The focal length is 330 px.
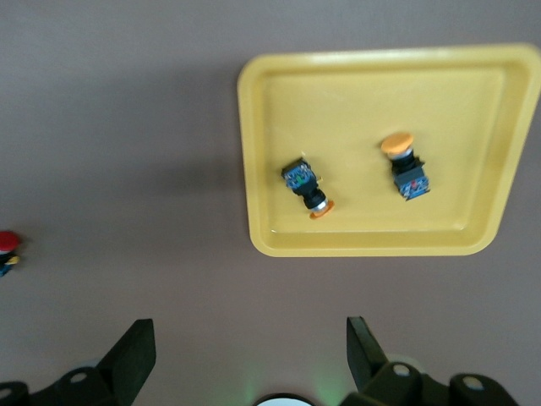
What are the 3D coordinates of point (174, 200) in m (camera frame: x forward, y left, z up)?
(0.465, 0.139, 0.005)

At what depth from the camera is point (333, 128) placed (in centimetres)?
41.0

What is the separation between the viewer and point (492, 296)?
0.510 metres

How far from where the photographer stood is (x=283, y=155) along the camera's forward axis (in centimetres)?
42.9

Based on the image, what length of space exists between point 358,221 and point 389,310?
7.02 inches

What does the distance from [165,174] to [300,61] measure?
0.757 ft

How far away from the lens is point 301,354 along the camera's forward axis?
1.935ft

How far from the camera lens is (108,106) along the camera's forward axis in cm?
41.0

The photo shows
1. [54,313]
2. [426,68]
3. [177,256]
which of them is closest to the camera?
[426,68]

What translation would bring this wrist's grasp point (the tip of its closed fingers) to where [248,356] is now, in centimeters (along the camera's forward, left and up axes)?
(43.5, 3.2, -22.0)

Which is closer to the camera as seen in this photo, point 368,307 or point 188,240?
point 188,240

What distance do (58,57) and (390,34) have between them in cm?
38.6

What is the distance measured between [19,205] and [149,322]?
18.17 inches

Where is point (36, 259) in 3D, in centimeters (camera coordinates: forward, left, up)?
(52.3, 38.1, -8.9)

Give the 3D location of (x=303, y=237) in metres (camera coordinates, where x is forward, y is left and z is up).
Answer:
(0.475, -0.046, -0.048)

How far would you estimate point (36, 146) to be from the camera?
43.8 cm

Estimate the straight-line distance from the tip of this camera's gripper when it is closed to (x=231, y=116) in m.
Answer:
0.300

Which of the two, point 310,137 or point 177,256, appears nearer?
point 310,137

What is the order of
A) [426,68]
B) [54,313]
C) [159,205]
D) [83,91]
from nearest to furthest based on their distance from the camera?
[426,68] → [83,91] → [159,205] → [54,313]

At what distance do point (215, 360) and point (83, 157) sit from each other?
0.422 m

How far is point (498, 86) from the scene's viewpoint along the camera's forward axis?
0.378m

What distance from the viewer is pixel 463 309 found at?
0.525m

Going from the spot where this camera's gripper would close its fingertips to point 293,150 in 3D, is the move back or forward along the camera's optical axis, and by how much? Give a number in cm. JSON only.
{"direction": "forward", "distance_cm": 26.1}

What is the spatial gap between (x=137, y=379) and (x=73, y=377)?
0.034 metres

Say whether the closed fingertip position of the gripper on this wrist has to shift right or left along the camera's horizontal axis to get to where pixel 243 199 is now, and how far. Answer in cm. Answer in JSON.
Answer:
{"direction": "left", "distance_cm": 2.9}

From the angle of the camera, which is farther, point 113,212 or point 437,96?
point 113,212

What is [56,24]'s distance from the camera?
371mm
